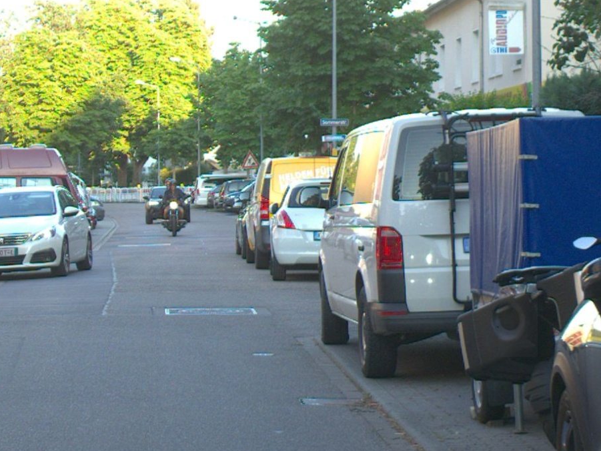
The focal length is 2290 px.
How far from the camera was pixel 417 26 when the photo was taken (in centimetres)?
6965

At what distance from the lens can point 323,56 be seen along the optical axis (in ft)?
230

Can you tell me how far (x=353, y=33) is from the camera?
68.3 meters

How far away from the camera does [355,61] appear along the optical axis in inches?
2680

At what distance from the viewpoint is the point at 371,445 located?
13599mm

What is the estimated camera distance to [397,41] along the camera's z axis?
220ft

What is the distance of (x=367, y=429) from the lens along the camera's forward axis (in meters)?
14.4

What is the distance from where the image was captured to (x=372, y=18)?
67.4 m

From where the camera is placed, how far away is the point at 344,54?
225ft

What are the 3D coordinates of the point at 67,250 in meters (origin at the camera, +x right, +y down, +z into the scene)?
(-3.66, 0.39, 35.77)
